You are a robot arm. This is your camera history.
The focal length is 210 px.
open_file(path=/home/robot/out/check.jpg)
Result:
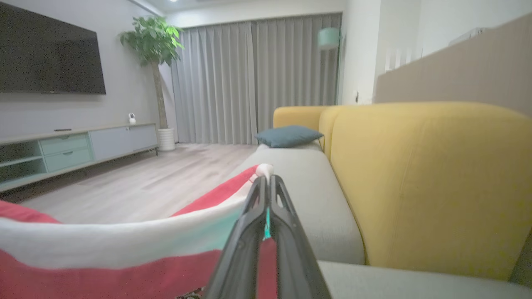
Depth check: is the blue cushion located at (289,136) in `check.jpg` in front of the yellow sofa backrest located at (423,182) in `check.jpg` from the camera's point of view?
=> No
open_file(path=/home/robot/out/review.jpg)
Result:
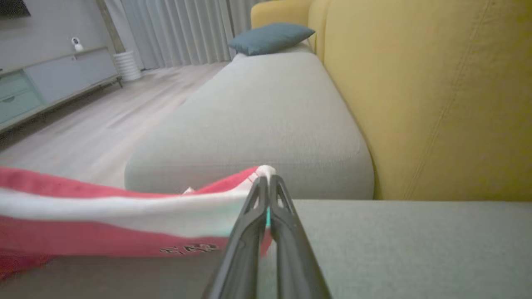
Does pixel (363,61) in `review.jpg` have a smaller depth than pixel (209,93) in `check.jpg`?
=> Yes
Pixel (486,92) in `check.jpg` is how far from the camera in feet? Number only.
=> 1.8
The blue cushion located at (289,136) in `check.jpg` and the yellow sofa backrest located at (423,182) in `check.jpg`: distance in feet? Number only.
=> 4.3
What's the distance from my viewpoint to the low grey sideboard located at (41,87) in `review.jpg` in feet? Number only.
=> 5.5
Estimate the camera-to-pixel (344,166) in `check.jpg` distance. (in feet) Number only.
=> 3.1
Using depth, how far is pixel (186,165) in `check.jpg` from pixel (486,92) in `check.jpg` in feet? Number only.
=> 8.4
